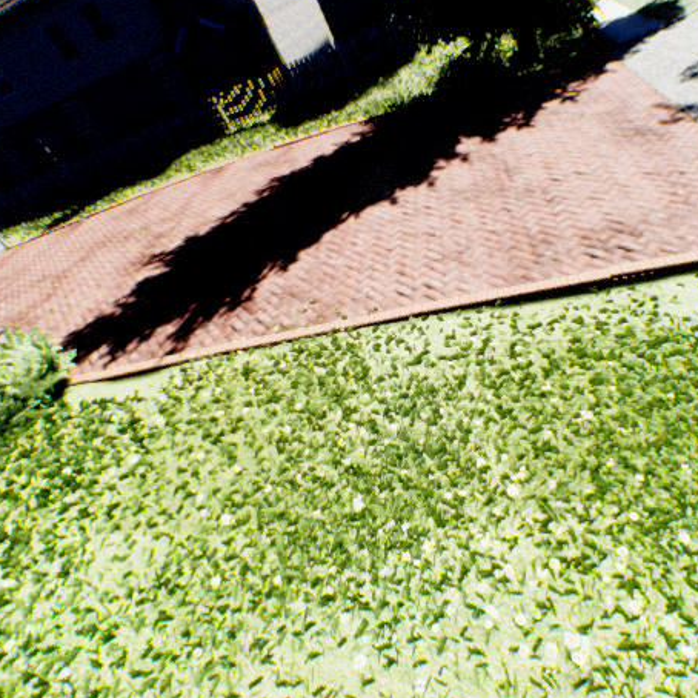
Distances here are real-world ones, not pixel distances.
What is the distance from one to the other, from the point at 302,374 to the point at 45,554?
2999 mm

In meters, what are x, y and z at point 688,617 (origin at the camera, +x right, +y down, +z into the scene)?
(2.16, 1.69, 3.12)

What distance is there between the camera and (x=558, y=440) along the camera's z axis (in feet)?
14.3

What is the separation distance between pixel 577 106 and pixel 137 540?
36.6ft

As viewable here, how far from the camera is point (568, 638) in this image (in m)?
3.28

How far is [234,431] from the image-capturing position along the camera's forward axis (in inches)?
232

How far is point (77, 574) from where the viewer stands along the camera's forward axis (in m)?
5.07

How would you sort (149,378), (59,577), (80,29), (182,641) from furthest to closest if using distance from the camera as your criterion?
1. (80,29)
2. (149,378)
3. (59,577)
4. (182,641)

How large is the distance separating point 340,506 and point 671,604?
8.56 ft

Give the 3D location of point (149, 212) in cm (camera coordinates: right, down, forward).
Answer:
(-576, -408, 1473)

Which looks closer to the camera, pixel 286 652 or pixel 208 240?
pixel 286 652

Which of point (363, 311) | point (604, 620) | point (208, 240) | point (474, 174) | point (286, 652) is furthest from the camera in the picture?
point (208, 240)

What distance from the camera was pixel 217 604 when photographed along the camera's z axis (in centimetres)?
447

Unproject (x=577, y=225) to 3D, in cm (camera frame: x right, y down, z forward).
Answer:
(335, -182, 674)

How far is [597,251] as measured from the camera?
6.16m

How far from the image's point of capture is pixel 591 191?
7.28m

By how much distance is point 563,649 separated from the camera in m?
3.29

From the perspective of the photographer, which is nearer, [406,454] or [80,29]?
[406,454]

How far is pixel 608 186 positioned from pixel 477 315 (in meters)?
3.47

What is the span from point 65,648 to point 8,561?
1.15 m

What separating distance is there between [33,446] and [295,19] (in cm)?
2326

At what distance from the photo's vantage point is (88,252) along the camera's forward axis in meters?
13.9
